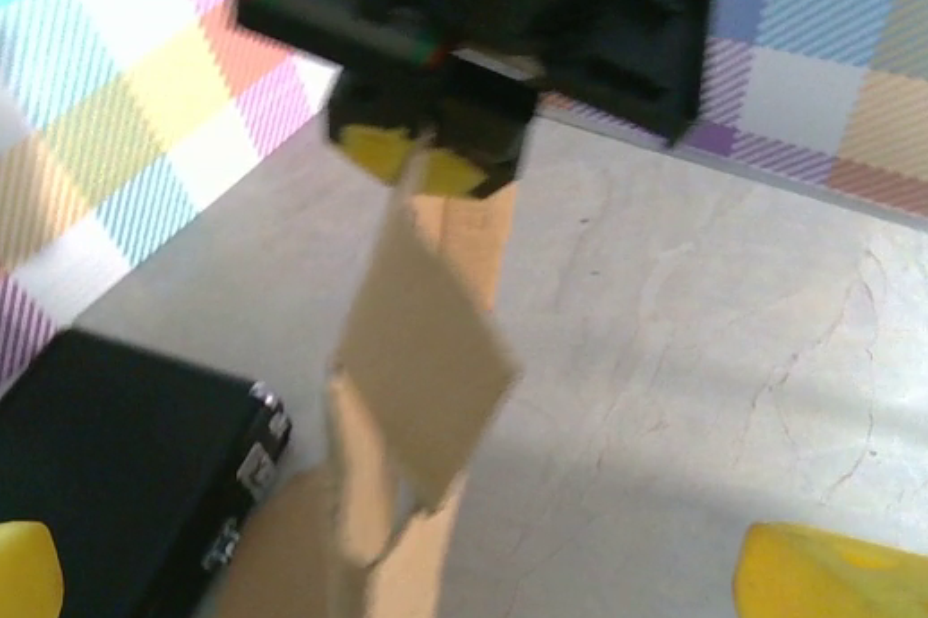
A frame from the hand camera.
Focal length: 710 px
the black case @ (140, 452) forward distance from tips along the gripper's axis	30.4 centimetres.
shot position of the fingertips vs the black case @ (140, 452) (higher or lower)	Lower.
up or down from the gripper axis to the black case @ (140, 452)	Down.
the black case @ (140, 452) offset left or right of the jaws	16.5 centimetres left.
